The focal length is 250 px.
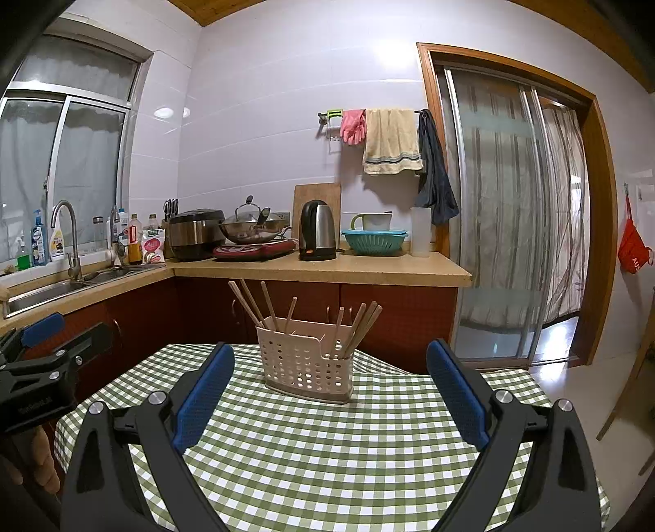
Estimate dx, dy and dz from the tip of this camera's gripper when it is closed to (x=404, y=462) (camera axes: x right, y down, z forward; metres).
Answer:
(0.110, 0.243, 0.159)

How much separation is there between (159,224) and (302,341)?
1318mm

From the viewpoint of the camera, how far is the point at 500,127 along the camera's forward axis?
1.167 meters

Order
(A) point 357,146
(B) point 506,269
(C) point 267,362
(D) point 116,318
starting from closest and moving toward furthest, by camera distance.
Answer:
(C) point 267,362 → (D) point 116,318 → (A) point 357,146 → (B) point 506,269

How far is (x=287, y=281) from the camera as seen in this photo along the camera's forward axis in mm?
821

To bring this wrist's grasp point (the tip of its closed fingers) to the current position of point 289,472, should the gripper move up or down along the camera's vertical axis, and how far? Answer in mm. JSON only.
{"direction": "down", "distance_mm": 249}

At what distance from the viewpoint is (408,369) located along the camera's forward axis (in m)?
0.797

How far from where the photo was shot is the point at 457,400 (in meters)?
0.080

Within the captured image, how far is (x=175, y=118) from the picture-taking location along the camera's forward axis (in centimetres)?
132.6

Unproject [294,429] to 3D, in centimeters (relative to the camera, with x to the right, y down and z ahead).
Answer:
(-6.0, 26.4, 37.1)

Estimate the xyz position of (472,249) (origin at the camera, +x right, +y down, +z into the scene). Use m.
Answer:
(0.902, -0.167, 1.400)

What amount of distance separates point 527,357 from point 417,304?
4.390ft

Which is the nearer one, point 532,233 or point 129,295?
point 129,295

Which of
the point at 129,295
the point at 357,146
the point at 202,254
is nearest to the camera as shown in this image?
the point at 129,295

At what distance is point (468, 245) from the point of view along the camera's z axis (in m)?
1.390

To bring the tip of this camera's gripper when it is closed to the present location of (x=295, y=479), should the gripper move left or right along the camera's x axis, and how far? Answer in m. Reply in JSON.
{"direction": "left", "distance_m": 0.049}

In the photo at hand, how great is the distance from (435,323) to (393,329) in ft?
0.455

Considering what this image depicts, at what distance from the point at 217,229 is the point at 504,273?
68.20 inches

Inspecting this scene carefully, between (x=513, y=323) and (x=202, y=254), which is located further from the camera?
(x=513, y=323)

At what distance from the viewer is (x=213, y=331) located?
3.114 ft

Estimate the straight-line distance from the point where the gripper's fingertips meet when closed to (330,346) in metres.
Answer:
0.365

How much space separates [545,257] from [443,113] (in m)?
1.089

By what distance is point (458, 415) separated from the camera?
0.077 metres

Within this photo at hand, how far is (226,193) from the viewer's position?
141.7 cm

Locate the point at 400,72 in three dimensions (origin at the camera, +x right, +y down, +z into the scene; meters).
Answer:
(0.405, -1.159, 1.035)

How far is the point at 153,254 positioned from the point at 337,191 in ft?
3.323

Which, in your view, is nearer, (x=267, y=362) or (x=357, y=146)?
(x=267, y=362)
